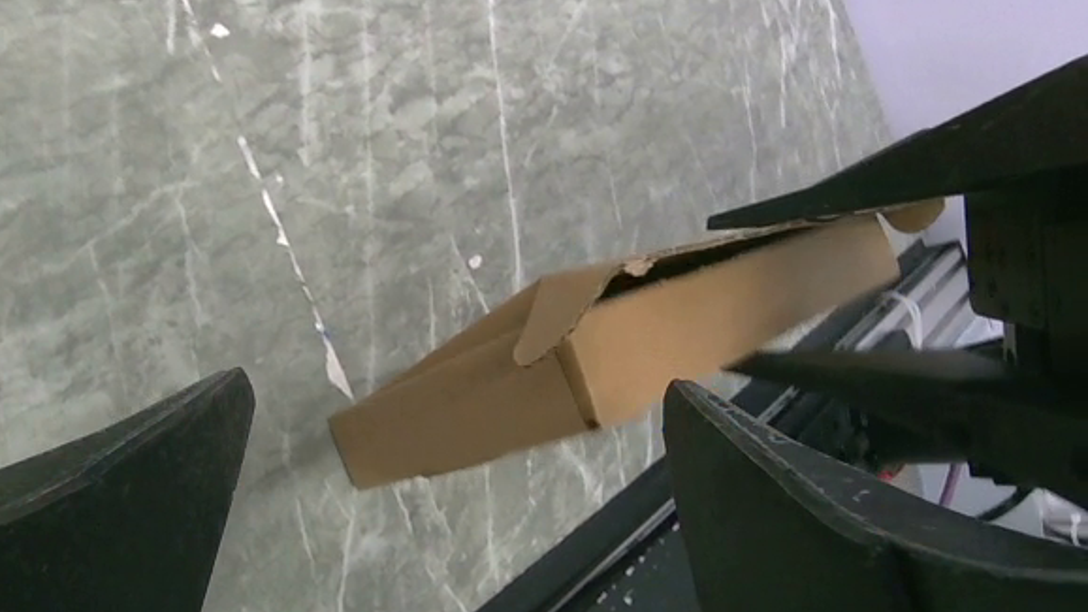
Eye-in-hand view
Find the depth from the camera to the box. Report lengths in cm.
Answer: around 18.0 cm
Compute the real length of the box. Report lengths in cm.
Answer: around 23.5 cm
